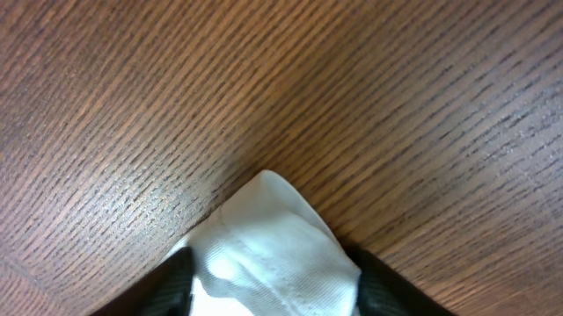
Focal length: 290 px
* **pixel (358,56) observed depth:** 7.9cm
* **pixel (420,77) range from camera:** 7.9cm
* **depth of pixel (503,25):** 7.4cm
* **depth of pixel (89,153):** 9.4cm
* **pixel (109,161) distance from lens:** 9.4cm
